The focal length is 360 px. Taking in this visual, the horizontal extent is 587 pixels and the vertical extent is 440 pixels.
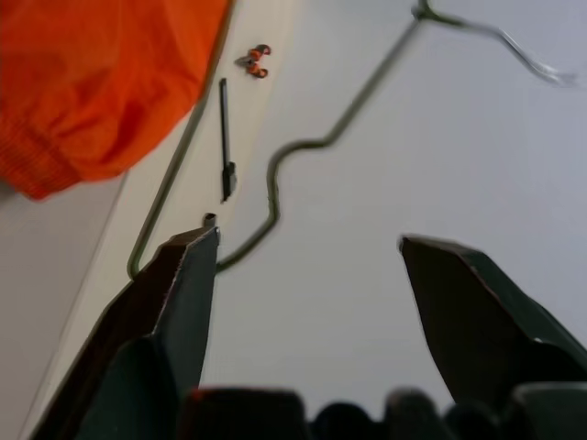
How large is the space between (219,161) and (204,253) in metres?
0.488

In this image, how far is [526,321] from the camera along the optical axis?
6.2cm

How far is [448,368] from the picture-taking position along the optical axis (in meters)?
0.079

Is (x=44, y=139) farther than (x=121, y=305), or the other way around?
(x=44, y=139)

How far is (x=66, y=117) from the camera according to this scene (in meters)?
0.201

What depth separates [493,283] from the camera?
6.9 cm

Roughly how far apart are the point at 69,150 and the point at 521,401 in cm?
22.8

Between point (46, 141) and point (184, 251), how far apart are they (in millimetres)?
162

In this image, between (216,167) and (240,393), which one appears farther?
(216,167)

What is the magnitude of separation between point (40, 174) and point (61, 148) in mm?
18

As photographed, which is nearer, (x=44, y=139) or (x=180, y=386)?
(x=180, y=386)

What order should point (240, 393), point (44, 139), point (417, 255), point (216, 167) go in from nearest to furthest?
point (240, 393) → point (417, 255) → point (44, 139) → point (216, 167)

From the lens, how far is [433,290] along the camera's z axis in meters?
0.087

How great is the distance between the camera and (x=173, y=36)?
0.296 meters

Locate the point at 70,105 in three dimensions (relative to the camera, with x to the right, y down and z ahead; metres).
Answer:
(-0.123, -0.062, 0.202)

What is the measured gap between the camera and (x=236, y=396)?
0.171 feet

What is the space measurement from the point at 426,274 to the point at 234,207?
581mm

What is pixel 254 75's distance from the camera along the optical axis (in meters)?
0.611

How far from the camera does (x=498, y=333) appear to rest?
0.215 feet

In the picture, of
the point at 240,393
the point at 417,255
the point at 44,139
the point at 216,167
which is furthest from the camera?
the point at 216,167

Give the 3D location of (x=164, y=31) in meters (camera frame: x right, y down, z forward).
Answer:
(-0.099, -0.148, 0.288)

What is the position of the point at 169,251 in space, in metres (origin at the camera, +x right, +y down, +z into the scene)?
(-0.025, 0.007, 0.077)

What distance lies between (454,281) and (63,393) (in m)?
0.075
